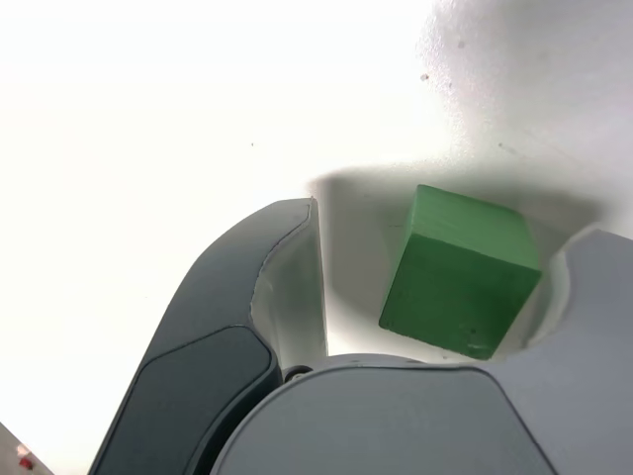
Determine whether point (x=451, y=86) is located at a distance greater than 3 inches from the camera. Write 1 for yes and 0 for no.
1

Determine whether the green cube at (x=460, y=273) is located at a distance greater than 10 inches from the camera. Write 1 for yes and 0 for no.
0

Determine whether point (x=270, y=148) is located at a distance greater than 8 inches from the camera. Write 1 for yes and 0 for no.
0

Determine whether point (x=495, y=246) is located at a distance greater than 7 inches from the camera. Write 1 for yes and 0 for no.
0

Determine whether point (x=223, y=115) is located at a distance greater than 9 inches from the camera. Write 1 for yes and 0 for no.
0

